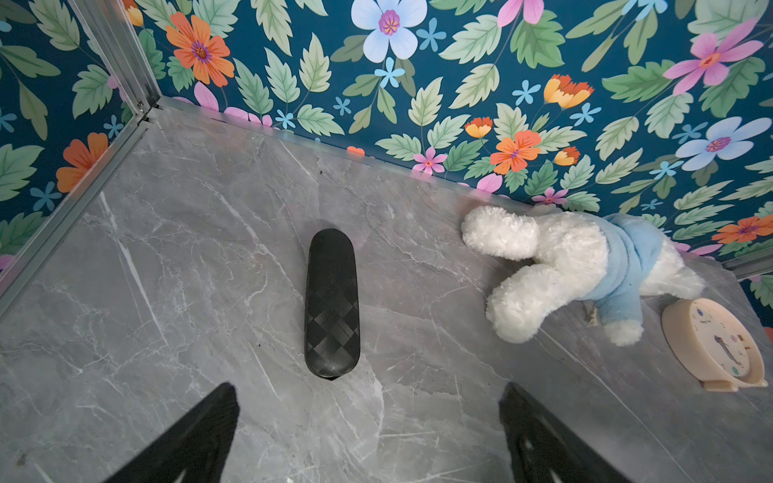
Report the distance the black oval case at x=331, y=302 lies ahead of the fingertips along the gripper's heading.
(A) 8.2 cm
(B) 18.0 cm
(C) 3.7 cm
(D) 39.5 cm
(B)
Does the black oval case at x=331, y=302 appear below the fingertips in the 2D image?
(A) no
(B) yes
(A)
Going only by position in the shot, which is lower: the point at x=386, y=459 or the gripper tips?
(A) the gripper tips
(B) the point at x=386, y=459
(B)
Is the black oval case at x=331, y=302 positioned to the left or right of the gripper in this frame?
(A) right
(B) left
(B)
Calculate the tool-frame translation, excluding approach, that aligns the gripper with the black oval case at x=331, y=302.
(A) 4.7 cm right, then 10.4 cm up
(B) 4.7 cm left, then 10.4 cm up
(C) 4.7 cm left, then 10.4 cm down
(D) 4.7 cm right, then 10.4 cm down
(C)
